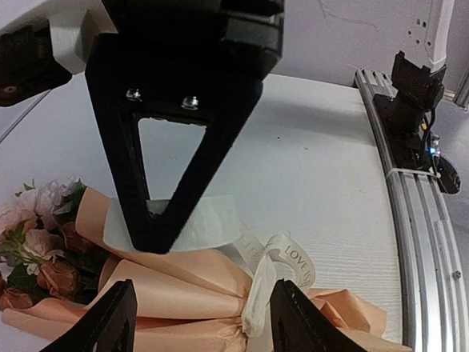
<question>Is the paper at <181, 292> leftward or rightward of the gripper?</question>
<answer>left</answer>
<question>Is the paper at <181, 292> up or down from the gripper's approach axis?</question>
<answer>down</answer>
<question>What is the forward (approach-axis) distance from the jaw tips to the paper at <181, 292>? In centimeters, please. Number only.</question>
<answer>5.9</answer>
